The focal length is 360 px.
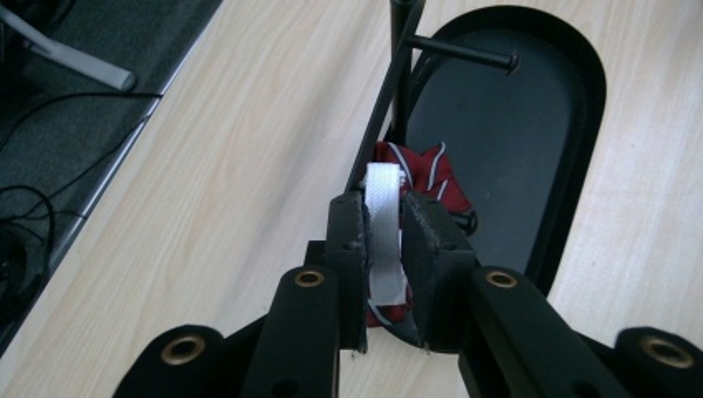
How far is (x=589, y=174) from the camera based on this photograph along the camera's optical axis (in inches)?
11.62

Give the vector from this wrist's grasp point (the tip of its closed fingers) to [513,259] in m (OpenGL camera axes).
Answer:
(0.118, -0.042, -0.170)

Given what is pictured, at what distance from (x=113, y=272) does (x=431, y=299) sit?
1.149 feet

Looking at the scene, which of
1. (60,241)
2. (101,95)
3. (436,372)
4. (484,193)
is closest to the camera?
(436,372)

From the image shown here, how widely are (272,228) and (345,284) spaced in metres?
0.25

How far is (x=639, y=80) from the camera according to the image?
1.018 ft

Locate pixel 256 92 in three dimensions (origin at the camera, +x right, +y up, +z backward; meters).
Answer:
(-0.094, 0.106, -0.359)

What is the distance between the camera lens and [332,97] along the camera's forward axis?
345 millimetres

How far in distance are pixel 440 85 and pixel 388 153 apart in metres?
0.13

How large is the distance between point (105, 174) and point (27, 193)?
27.5 cm

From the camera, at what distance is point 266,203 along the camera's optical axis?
32.8 cm

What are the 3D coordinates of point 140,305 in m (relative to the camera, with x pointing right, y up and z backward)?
(-0.188, -0.097, -0.320)

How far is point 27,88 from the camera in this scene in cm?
126.6

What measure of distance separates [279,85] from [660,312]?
1.217 feet

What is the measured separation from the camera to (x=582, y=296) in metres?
0.27

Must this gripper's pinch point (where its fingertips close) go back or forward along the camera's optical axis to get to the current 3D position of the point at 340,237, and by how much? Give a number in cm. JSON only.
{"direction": "back", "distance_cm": 3.2}

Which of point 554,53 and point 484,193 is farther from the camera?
point 554,53

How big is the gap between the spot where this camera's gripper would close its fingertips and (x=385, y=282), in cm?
2.0

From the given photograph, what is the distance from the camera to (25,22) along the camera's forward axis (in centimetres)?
130.4

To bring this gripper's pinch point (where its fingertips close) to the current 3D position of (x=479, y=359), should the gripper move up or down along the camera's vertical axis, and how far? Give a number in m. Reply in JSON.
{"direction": "down", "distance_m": 0.025}

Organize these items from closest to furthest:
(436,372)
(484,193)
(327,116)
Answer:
(436,372)
(484,193)
(327,116)

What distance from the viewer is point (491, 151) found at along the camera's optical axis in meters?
0.31

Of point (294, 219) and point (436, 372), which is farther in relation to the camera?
point (294, 219)

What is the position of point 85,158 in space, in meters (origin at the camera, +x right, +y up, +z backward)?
(-0.866, 0.131, -1.166)

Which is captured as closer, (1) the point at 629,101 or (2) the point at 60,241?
(1) the point at 629,101

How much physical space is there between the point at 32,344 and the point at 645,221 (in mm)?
537

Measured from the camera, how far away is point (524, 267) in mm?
280
